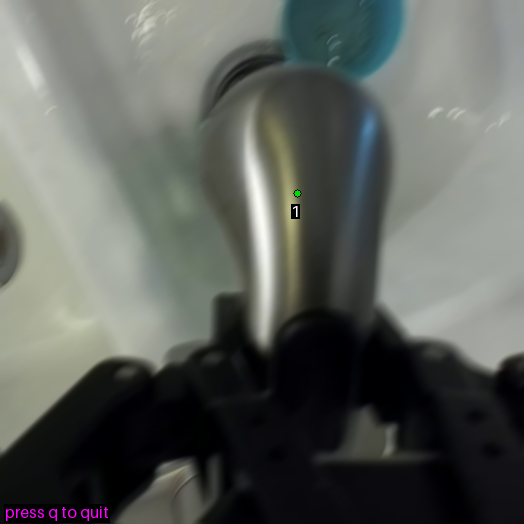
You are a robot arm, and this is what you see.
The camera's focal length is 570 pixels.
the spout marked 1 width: 4.4 centimeters
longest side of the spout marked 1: 6.6 centimeters
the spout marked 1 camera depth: 13.7 centimeters
